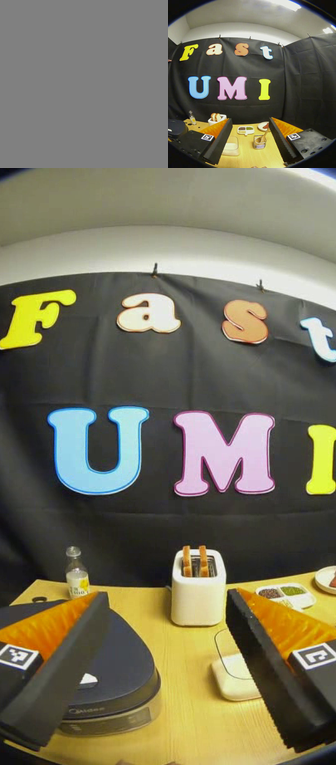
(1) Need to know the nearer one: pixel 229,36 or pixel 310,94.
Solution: Pixel 310,94.
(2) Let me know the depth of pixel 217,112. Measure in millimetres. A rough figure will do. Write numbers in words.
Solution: Seven hundred sixty-eight millimetres.
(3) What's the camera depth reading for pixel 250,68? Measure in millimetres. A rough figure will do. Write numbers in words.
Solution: Nine hundred ninety-four millimetres.
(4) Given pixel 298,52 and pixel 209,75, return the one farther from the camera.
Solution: Pixel 298,52.
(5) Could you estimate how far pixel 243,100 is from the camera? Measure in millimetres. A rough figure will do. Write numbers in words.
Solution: Eight hundred eighty-six millimetres.
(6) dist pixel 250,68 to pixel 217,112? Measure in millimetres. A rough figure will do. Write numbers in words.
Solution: Seven hundred seventy-five millimetres.
